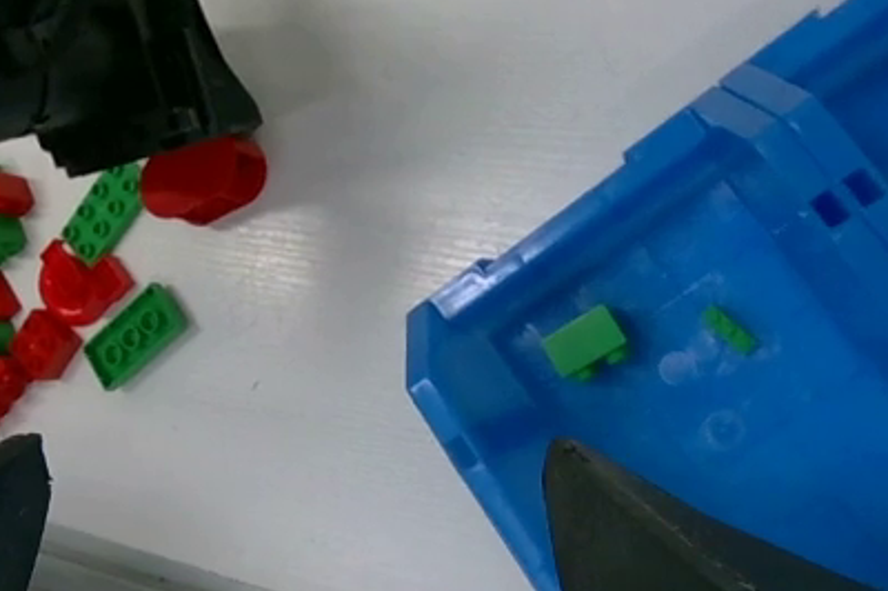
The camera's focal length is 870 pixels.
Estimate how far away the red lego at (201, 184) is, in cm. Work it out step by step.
True span ≈ 6.6 cm
Endpoints: (143, 201), (264, 166)
Span in the image = √((264 - 143)² + (201 - 166)²) = 126 px
Distance from the camera = focal length × true span / span in the image = 870 × 6.6 / 126 = 45.6 cm
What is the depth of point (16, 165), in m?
0.55
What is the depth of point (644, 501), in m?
0.11
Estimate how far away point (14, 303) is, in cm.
54.7
